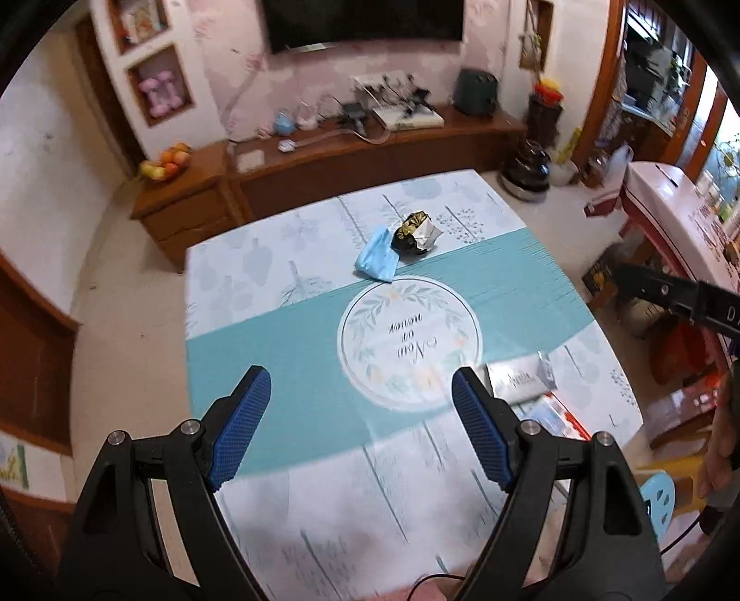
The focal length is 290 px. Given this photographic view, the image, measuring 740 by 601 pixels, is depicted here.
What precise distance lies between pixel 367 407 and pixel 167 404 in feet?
3.873

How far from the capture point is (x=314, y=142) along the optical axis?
128.1 cm

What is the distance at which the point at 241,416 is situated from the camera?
0.088 metres

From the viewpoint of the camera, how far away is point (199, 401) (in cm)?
36.4

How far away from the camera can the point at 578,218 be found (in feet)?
4.975

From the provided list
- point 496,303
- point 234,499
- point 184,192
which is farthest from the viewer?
point 184,192

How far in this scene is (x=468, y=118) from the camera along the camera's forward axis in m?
1.442

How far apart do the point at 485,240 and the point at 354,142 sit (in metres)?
1.016

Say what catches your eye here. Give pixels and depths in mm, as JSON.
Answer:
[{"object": "red-edged leaflet", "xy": [555, 416], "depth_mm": 308}, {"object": "fruit bowl", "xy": [167, 162], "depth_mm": 986}, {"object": "silver-white packet", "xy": [520, 381], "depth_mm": 337}, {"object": "crumpled black-and-gold wrapper", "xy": [416, 232], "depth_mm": 460}, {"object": "table", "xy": [277, 351], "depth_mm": 404}, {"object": "blue face mask", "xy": [377, 260], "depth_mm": 461}]

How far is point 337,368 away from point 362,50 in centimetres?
187.2

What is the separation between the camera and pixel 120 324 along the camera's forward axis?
1245 millimetres

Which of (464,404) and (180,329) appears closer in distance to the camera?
(464,404)

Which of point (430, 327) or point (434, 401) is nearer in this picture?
point (434, 401)

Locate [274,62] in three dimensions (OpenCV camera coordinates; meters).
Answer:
(-0.535, -1.392, 1.242)

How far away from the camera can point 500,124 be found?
142.4cm

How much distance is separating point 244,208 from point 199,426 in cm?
142.4

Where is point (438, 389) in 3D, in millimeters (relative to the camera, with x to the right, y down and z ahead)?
(102, 132, 363)

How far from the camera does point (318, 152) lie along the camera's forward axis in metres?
1.222
